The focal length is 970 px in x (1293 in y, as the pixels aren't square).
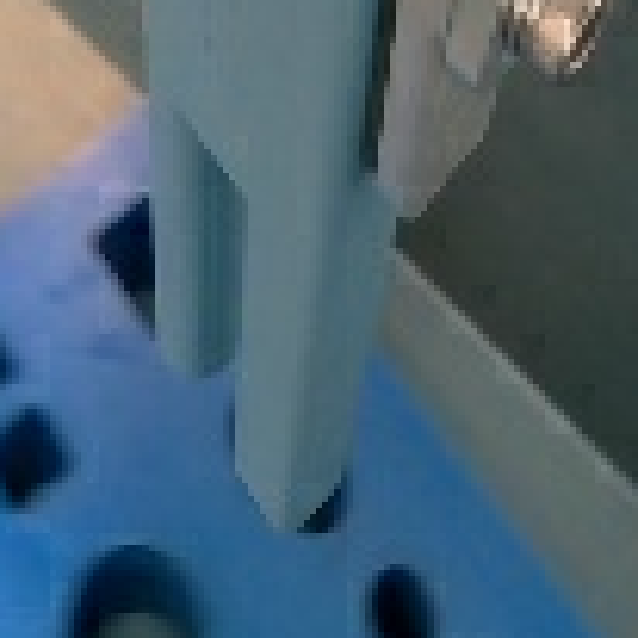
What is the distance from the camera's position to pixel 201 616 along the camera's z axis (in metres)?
0.305

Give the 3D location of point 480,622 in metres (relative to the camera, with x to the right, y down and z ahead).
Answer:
(0.050, 0.070, 0.316)

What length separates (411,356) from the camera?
408 millimetres

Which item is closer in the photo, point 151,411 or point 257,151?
point 257,151

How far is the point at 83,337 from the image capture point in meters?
0.330

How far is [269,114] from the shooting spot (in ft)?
0.475

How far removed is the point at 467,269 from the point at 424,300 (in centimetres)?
2.2

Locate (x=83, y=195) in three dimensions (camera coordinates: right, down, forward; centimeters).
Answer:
(-8.7, -3.4, 35.2)

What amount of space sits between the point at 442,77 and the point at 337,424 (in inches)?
3.54

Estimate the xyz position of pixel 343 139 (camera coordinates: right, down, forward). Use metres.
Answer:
(0.003, -0.019, 0.138)

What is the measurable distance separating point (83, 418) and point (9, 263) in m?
0.053

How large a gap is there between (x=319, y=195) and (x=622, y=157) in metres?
0.236

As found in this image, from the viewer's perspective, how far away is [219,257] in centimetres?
20.8

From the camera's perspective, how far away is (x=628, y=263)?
36.9cm

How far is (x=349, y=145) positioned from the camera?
140 millimetres

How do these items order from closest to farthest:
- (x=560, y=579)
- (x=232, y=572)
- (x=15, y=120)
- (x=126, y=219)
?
(x=232, y=572) < (x=126, y=219) < (x=560, y=579) < (x=15, y=120)

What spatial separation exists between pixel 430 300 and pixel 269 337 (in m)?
0.247

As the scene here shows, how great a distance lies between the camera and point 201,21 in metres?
0.147

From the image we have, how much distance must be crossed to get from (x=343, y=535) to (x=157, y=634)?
2.91 inches

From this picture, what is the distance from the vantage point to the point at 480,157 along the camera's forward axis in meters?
0.387

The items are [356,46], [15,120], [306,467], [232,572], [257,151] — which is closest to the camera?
[356,46]

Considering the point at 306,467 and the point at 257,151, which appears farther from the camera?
the point at 306,467
